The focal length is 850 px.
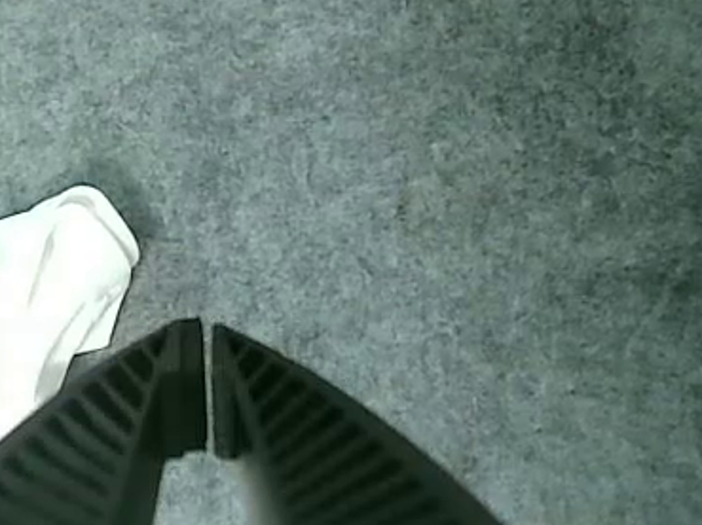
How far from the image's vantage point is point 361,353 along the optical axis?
0.289 m

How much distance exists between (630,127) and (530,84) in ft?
0.111

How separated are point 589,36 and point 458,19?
42 millimetres

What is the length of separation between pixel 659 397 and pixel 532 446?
42 mm

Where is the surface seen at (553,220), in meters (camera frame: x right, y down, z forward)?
(0.064, -0.014, 0.285)

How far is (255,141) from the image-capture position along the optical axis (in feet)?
0.944

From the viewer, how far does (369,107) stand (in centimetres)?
28.6

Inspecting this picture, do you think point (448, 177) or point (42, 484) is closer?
point (42, 484)

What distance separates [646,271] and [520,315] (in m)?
0.041

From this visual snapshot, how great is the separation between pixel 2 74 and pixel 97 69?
0.117 feet

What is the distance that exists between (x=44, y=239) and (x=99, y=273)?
0.021m

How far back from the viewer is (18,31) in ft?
0.955

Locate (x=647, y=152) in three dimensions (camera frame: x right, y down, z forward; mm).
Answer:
(93, -35, 283)

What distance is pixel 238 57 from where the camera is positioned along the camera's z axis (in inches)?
11.31

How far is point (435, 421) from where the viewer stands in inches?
11.36

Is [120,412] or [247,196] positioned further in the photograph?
[247,196]

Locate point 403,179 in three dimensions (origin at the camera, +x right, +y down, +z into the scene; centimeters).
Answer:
(1.7, -2.8, 28.6)

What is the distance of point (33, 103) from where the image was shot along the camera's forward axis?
0.291 m

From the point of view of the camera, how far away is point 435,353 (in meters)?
0.288

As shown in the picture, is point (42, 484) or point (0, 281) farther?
point (0, 281)

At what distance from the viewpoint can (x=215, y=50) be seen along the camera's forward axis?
0.287 m
